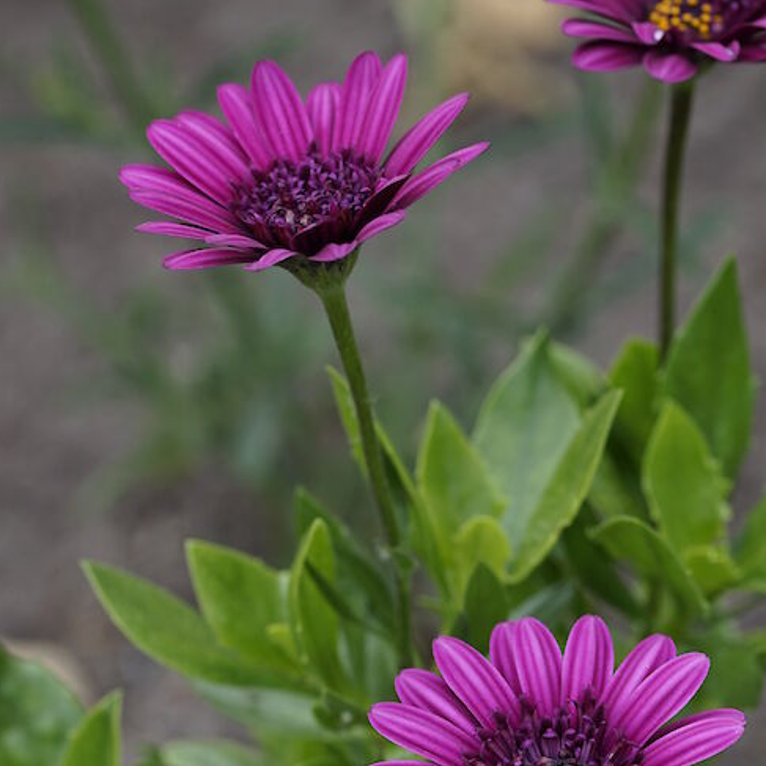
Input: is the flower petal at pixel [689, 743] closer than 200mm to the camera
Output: no
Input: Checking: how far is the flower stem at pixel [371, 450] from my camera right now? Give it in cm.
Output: 40.1cm
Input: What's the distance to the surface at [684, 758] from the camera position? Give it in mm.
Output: 377mm
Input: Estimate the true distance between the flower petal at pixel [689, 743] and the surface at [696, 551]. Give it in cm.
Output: 7.7cm
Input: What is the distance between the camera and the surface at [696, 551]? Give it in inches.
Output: 17.7in
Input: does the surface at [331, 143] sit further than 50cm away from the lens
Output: no
